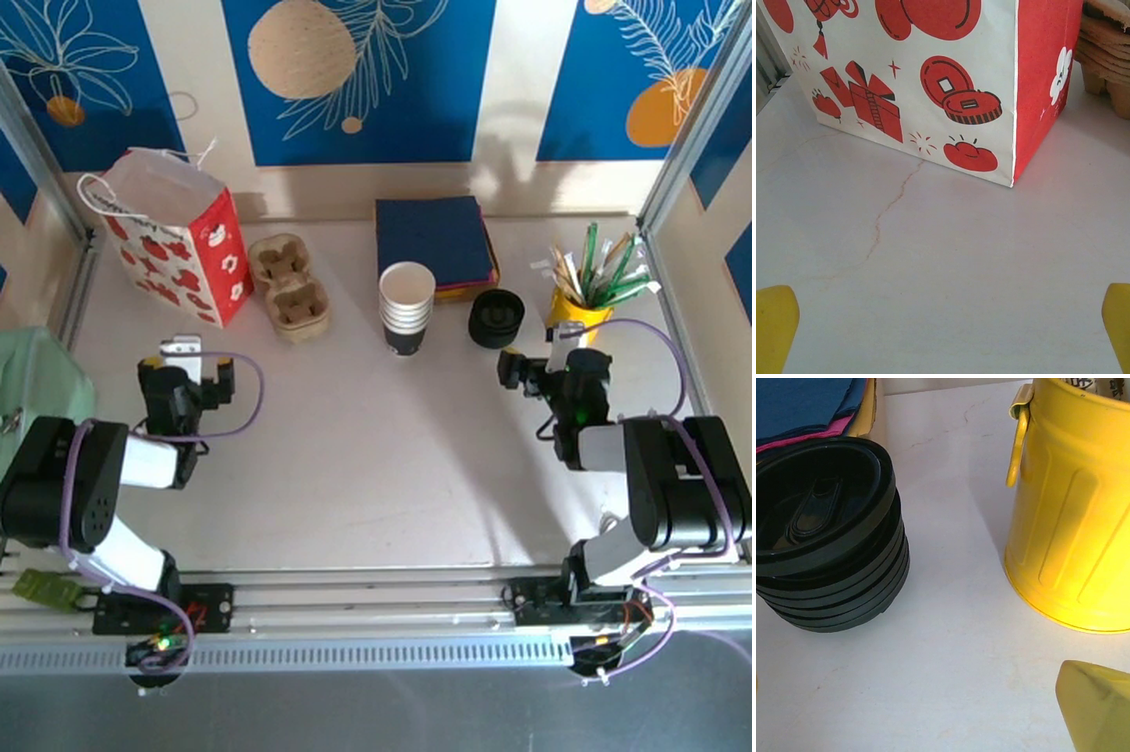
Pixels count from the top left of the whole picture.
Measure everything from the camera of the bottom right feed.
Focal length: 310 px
the yellow tin at (1083, 510) left/right of gripper: right
the yellow tin at (1083, 510) depth along approach from fingertips: 1.6 inches
Wrist image vertical direction from the gripper's centerline for the yellow tin at (1083, 510): up
